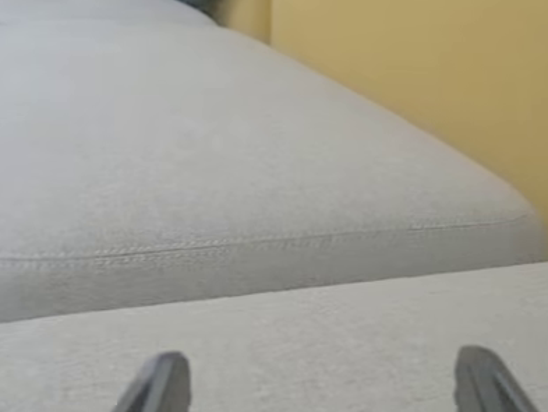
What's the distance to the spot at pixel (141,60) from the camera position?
~40.9 inches
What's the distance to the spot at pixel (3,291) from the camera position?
~19.6 inches
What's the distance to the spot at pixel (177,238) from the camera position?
~21.2 inches
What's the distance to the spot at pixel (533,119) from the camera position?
~29.1 inches
